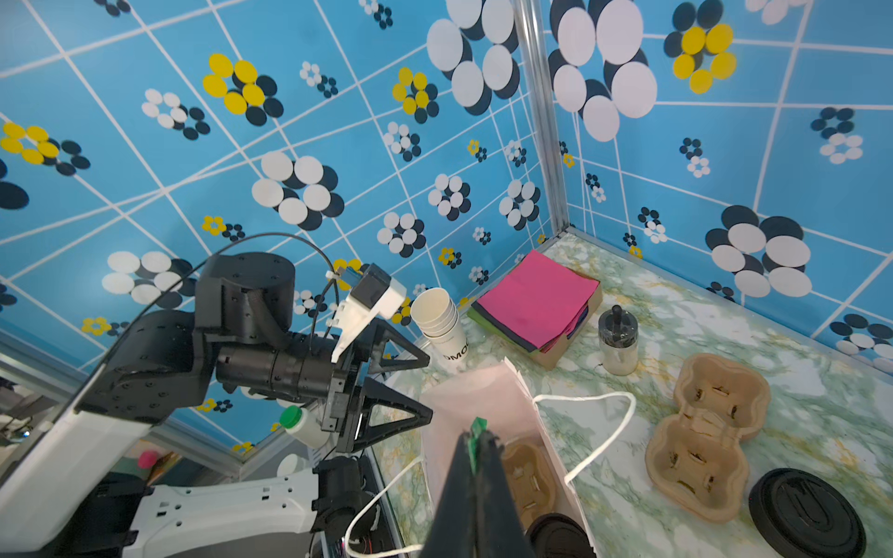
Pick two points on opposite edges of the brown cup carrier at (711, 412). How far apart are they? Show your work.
Real size ≈ 21.5 cm
Edge pixels: (685, 507), (727, 359)
Size in the image = √((727 - 685)² + (507 - 359)²) = 154 px
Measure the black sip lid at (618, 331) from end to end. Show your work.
Real size ≈ 6.8 cm
Edge pixels: (618, 305), (618, 348)
Size in the image = 348 - 305 = 43 px
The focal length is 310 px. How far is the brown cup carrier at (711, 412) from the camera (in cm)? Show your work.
Distance from the camera = focal length × real size / size in the image = 310 × 21.5 / 154 = 43.3 cm
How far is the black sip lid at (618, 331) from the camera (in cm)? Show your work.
Distance from the camera = focal length × real size / size in the image = 310 × 6.8 / 43 = 49.0 cm
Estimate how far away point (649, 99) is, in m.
0.565
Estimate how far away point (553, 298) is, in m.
0.690
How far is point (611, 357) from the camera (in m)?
0.558
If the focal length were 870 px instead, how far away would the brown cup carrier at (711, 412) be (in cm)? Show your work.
Distance from the camera = focal length × real size / size in the image = 870 × 21.5 / 154 = 121.5 cm
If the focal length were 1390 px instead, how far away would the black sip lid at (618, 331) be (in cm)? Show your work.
Distance from the camera = focal length × real size / size in the image = 1390 × 6.8 / 43 = 219.8 cm
